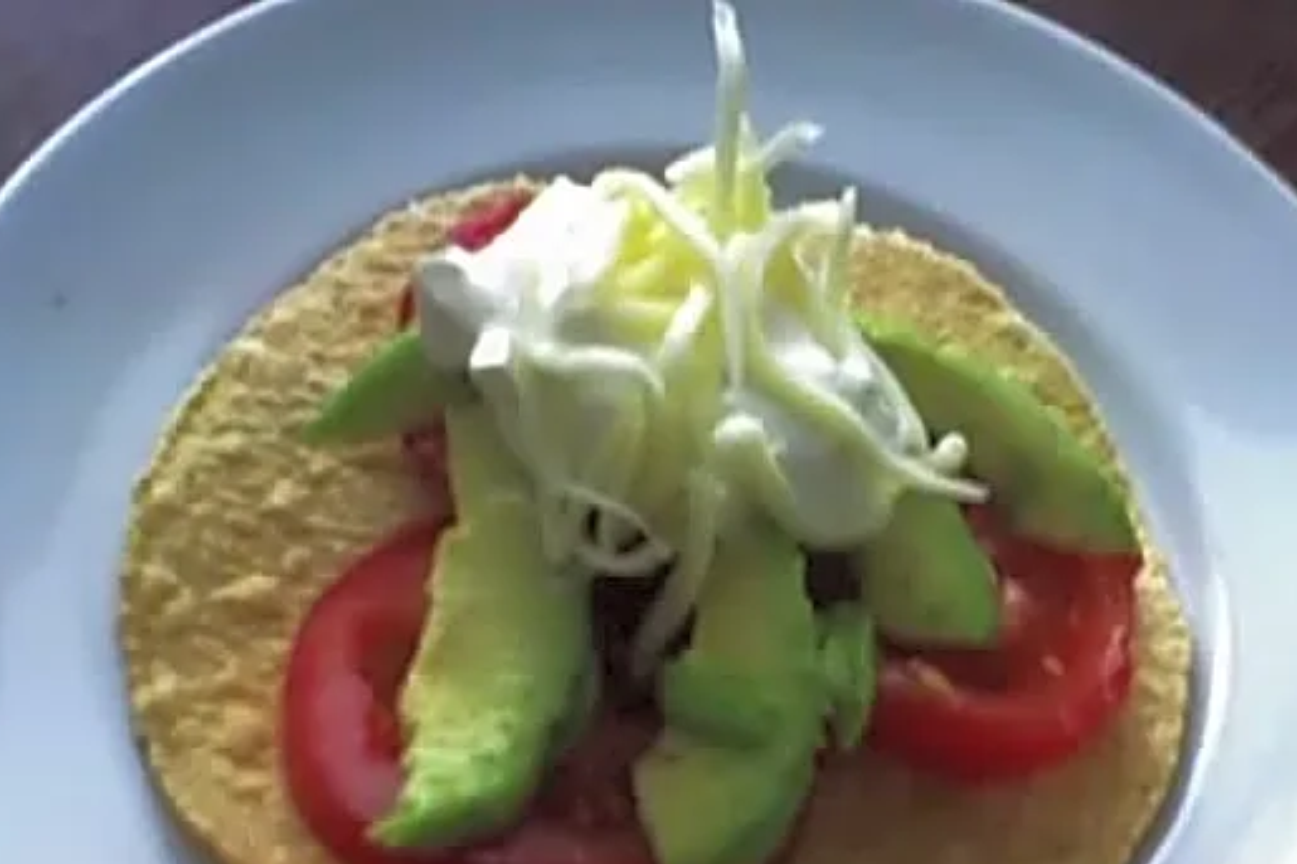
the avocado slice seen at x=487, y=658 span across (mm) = 22
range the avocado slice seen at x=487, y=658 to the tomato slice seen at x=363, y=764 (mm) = 21
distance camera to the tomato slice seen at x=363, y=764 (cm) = 61
